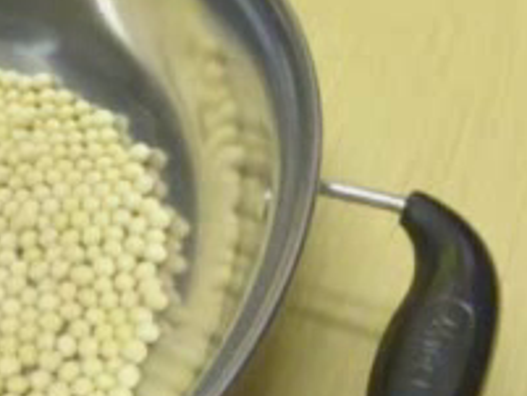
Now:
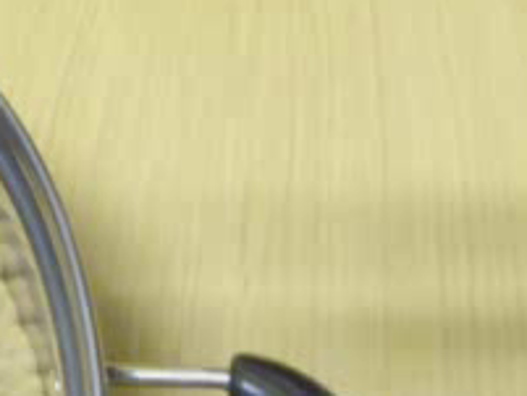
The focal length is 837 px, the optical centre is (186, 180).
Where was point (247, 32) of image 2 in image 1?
[443, 48]
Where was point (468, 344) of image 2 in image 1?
out of view
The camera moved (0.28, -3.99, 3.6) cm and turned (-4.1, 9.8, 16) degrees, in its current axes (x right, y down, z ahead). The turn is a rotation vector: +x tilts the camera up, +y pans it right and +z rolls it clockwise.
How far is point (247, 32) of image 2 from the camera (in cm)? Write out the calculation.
Same point in image 1: (443, 48)
Lens distortion: too large to triangulate
Estimated depth ≈ 27.1 cm
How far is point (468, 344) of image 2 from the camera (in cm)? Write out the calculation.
Same point in image 1: out of view, so can't triangulate
Estimated depth ≈ 19.8 cm
